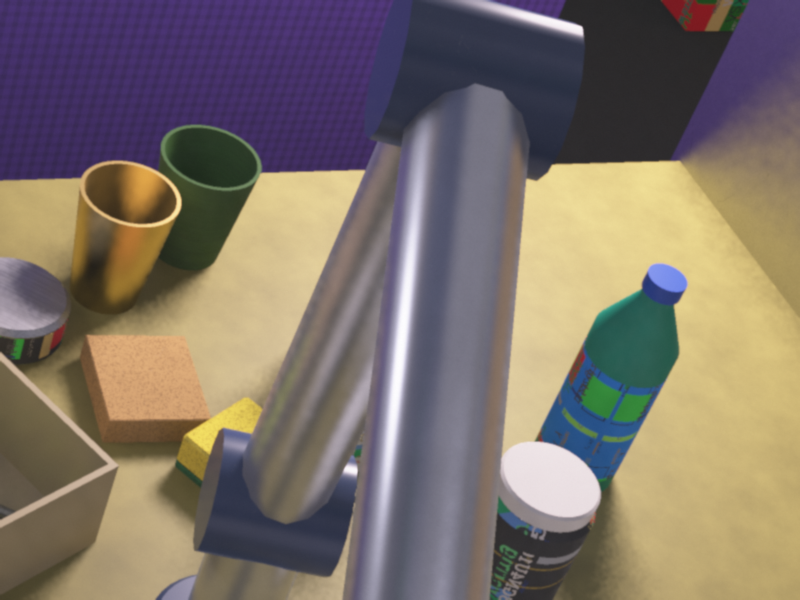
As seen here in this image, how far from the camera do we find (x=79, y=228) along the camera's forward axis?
143.3 cm

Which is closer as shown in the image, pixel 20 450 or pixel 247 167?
pixel 20 450

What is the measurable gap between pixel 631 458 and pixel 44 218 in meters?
0.497

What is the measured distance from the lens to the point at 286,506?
111.3cm

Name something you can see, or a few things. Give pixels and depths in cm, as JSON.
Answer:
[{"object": "cup", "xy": [202, 203], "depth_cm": 148.4}, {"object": "bottle", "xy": [618, 375], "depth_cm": 140.7}]

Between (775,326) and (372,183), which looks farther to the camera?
(775,326)

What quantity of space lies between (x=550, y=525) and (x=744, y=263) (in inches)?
22.23

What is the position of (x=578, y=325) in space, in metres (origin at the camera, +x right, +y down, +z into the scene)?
(0.149, 0.021, 1.640)

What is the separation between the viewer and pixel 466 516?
2.464 ft

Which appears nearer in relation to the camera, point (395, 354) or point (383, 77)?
point (395, 354)

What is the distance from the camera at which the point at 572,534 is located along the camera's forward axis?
1.309 metres

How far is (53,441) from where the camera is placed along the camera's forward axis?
128.6 cm

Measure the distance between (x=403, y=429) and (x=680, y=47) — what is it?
3.249 meters

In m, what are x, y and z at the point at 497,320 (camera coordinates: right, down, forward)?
(0.040, 0.008, 0.802)

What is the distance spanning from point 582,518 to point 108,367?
1.168 ft

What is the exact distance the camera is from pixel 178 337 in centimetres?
144.2

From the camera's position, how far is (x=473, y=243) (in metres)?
0.812

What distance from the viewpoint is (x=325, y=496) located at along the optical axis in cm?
111.9
